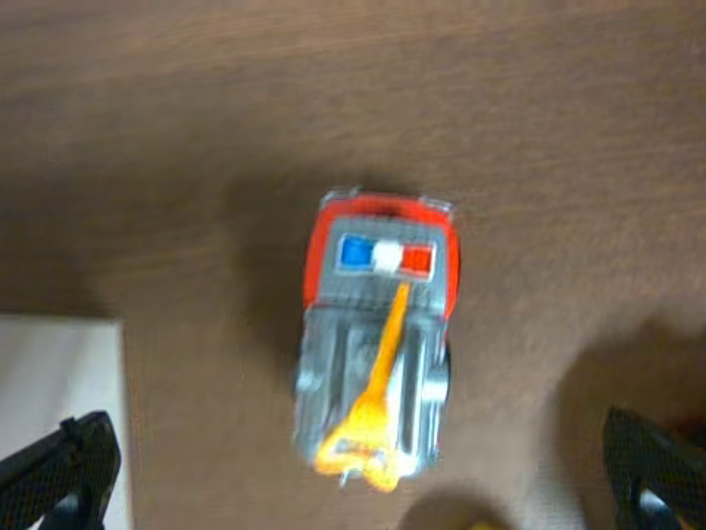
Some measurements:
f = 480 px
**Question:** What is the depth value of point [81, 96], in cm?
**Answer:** 23.9 cm

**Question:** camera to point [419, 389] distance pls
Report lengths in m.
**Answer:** 0.150 m

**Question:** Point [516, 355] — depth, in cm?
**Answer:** 21.8 cm

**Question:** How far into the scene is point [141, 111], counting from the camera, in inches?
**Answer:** 9.4 in

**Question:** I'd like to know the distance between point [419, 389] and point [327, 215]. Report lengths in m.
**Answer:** 0.066 m

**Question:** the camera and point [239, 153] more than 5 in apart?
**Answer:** yes

